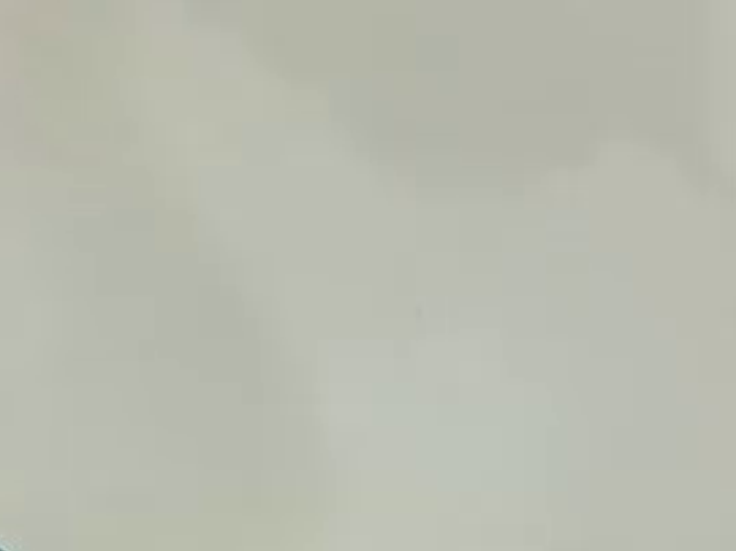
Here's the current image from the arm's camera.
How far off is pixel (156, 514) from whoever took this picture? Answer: It's about 41.9 centimetres away.
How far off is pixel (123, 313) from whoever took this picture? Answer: 41.0 centimetres.
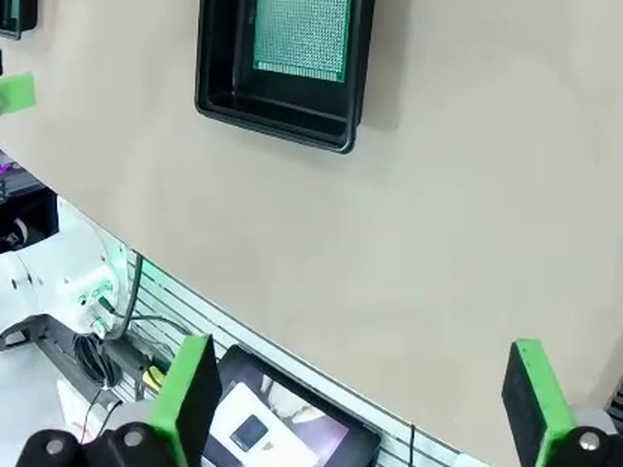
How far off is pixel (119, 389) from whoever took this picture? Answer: It's about 102.9 centimetres away.
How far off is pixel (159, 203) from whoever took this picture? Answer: 50.7 centimetres.
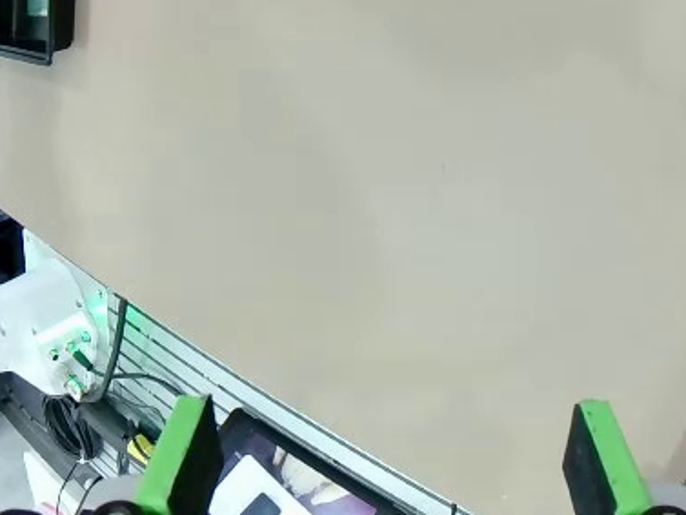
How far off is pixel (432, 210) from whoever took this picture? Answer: It's about 33.9 centimetres away.
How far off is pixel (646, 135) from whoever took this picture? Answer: 26.1 centimetres.
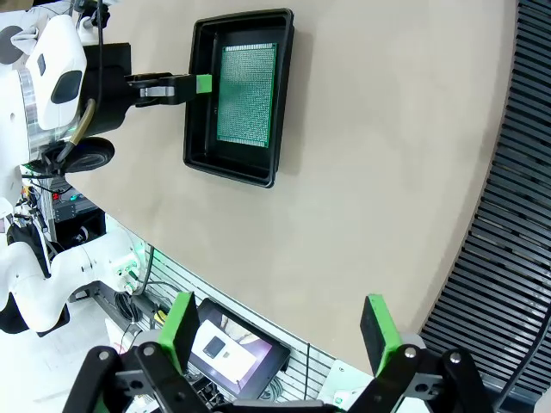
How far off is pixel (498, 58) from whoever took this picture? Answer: It's about 18.9 centimetres away.
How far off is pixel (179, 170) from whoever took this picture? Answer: 44.2 centimetres.
